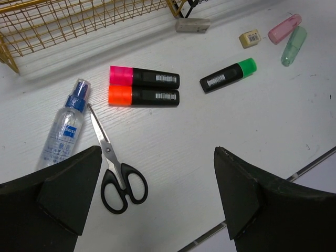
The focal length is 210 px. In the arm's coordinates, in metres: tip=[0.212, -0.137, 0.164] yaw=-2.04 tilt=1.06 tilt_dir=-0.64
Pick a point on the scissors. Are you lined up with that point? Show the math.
Scissors: at (113, 168)
Where the gripper would land if lowered vertically: (130, 154)
Error right in the image ≈ -0.024 m
Error up in the image ≈ -0.019 m
Image right, in the arm's axes = (cos(yaw), sin(yaw)) = (cos(-2.04), sin(-2.04)) = (-0.452, -0.892)
Image up, in the arm's axes = (-sin(yaw), cos(yaw)) = (0.892, -0.452)
Move = error right × image right + error up × image up = -0.024 × (-0.452, -0.892) + (-0.019) × (0.892, -0.452) = (-0.006, 0.030) m
Target = tip + move = (0.212, -0.137) + (-0.006, 0.030) = (0.206, -0.107) m
Length of the move = √((-0.006)² + 0.030²) = 0.031 m
Lined up (within 0.02 m)? 0.031 ≥ 0.02, so no
